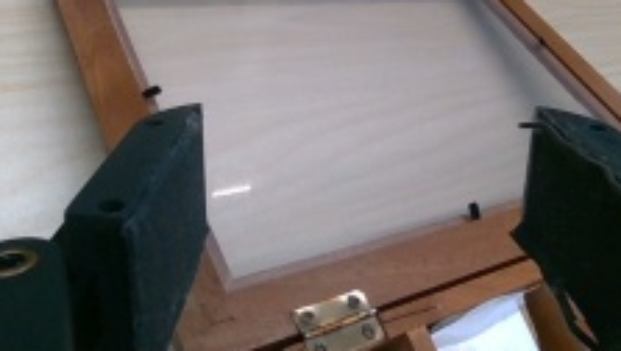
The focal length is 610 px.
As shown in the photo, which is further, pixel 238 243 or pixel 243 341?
pixel 238 243

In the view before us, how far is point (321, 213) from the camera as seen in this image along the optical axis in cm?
25.0

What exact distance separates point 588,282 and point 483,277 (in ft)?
0.408

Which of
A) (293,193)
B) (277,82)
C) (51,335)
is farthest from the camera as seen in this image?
(277,82)

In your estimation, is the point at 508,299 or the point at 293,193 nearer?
the point at 508,299

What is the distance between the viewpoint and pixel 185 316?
16.2 centimetres

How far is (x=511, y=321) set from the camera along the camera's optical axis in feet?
0.692

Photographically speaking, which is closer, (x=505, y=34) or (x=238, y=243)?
(x=238, y=243)

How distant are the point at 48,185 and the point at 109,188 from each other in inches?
6.03

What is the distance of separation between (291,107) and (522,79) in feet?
0.520

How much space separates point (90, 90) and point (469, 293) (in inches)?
5.57

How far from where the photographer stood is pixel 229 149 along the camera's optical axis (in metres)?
0.249

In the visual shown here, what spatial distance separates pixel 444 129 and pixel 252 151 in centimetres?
10.6

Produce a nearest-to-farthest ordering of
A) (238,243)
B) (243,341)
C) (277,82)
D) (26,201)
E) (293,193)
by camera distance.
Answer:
(243,341)
(26,201)
(238,243)
(293,193)
(277,82)

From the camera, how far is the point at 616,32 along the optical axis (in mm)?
430

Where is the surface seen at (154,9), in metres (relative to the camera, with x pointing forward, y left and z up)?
(0.271, 0.071, 0.076)

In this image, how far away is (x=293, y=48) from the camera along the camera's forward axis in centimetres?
29.3

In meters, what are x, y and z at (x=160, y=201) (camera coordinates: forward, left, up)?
(0.077, 0.019, -0.003)

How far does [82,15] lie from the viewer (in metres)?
0.226

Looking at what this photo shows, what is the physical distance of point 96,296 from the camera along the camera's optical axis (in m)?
0.071

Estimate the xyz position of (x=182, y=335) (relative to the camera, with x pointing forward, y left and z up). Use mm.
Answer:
(159, 33, -41)

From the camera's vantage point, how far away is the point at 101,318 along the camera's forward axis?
7.2cm

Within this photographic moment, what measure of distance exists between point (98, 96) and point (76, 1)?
0.053 metres
